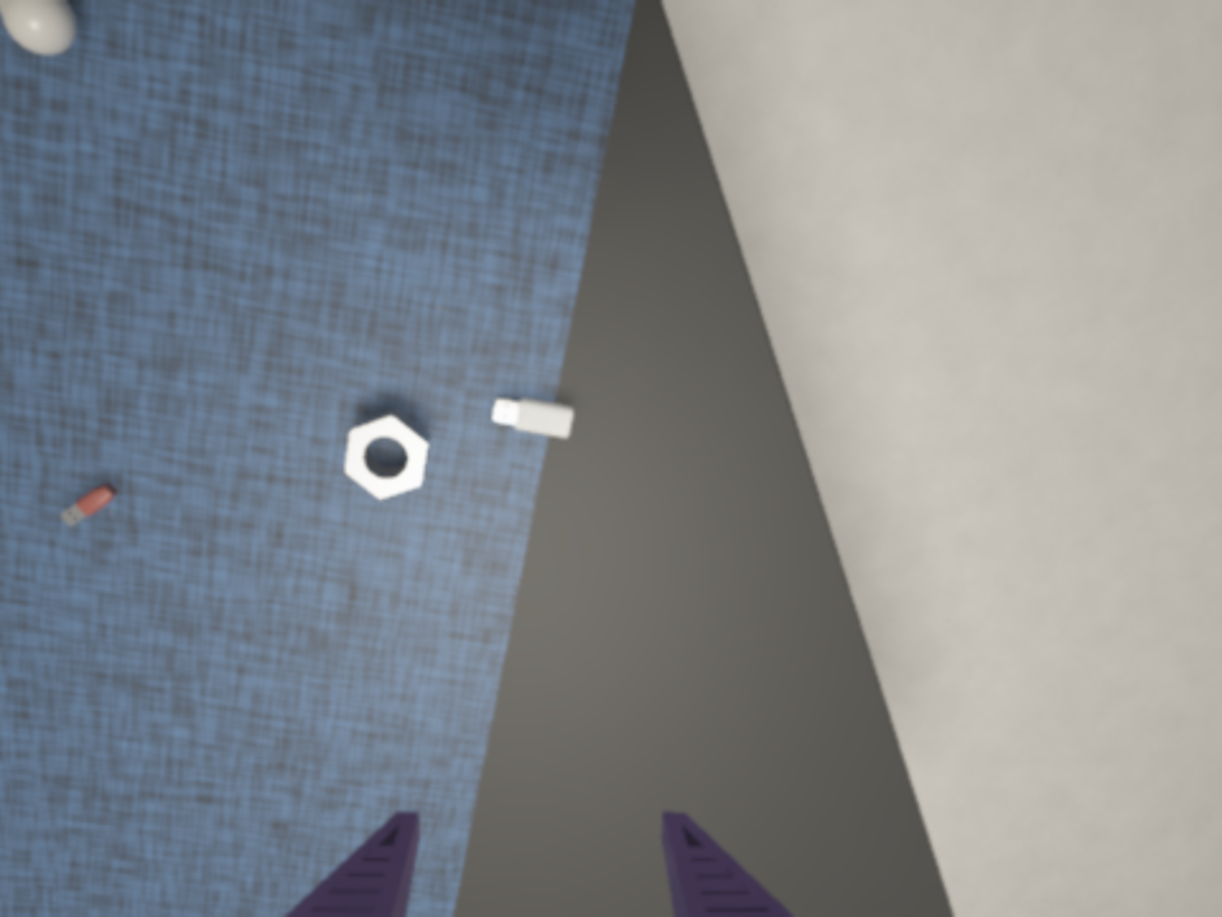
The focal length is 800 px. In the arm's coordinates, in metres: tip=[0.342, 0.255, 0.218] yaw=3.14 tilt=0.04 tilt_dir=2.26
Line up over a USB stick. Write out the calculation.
USB stick: at (535, 416)
Going straight down, the gripper lands at: (528, 425)
Offset right in the picture ≈ 0.004 m
Offset up in the picture ≈ 0.005 m
Picture right, in the arm's axes = (cos(yaw), sin(yaw)) = (cos(3.14), sin(3.14)) = (-1.000, 0.002)
Picture up, in the arm's axes = (-sin(yaw), cos(yaw)) = (-0.002, -1.000)
Move = offset right × picture right + offset up × picture up = 0.004 × (-1.000, 0.002) + 0.005 × (-0.002, -1.000) = (-0.004, -0.005) m
Goal = tip + move = (0.342, 0.255) + (-0.004, -0.005) = (0.338, 0.250) m
Length of the move = √((-0.004)² + (-0.005)²) = 0.006 m
Lined up already (within 0.02 m)? 0.006 < 0.02, so yes
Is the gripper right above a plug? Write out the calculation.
Plug: at (90, 503)
Going straight down, the gripper lands at: (528, 425)
Offset right in the picture ≈ -0.232 m
Offset up in the picture ≈ -0.042 m
Picture right, in the arm's axes = (cos(yaw), sin(yaw)) = (cos(3.14), sin(3.14)) = (-1.000, 0.002)
Picture up, in the arm's axes = (-sin(yaw), cos(yaw)) = (-0.002, -1.000)
Move = offset right × picture right + offset up × picture up = -0.232 × (-1.000, 0.002) + (-0.042) × (-0.002, -1.000) = (0.232, 0.042) m
Goal = tip + move = (0.342, 0.255) + (0.232, 0.042) = (0.574, 0.297) m
Length of the move = √(0.232² + 0.042²) = 0.236 m
Lined up (within 0.02 m)? 0.236 ≥ 0.02, so no
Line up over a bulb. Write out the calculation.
Bulb: at (39, 24)
Going straight down, the gripper lands at: (528, 425)
Offset right in the picture ≈ -0.209 m
Offset up in the picture ≈ 0.182 m
Picture right, in the arm's axes = (cos(yaw), sin(yaw)) = (cos(3.14), sin(3.14)) = (-1.000, 0.002)
Picture up, in the arm's axes = (-sin(yaw), cos(yaw)) = (-0.002, -1.000)
Move = offset right × picture right + offset up × picture up = -0.209 × (-1.000, 0.002) + 0.182 × (-0.002, -1.000) = (0.209, -0.182) m
Goal = tip + move = (0.342, 0.255) + (0.209, -0.182) = (0.551, 0.073) m
Length of the move = √(0.209² + (-0.182)²) = 0.277 m
Lined up already (within 0.02 m)? 0.277 ≥ 0.02, so no
